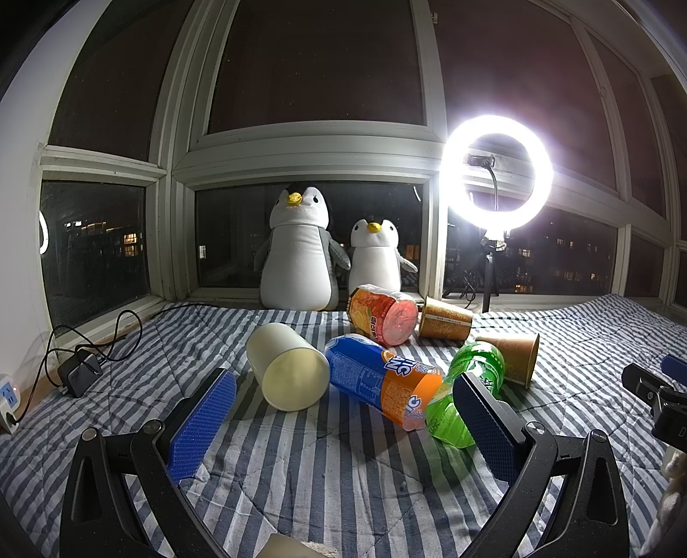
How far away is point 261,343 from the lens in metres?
0.277

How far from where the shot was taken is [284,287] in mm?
546

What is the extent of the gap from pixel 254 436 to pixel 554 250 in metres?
0.936

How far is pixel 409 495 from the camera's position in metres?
0.151

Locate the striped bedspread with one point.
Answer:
[343,493]

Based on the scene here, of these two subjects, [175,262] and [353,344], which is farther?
[175,262]

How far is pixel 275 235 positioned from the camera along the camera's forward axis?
1.819 feet

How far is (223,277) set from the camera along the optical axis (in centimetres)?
71.7

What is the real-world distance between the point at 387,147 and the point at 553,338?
55.9cm

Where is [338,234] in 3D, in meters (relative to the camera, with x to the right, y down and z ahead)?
(-0.018, -0.150, 0.669)

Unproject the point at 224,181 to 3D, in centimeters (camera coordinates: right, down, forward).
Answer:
(-32.0, -29.5, 60.3)

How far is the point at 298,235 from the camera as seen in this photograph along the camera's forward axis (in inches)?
21.11

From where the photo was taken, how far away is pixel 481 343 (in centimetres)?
27.2

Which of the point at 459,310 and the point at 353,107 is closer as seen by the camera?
the point at 459,310

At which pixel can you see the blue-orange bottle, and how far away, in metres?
(381, 379), 0.233 metres

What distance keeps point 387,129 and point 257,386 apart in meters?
0.605

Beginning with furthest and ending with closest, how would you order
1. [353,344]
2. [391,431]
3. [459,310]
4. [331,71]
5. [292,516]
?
[331,71]
[459,310]
[353,344]
[391,431]
[292,516]

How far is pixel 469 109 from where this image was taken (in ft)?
1.775

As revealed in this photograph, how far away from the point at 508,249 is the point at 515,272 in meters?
0.079
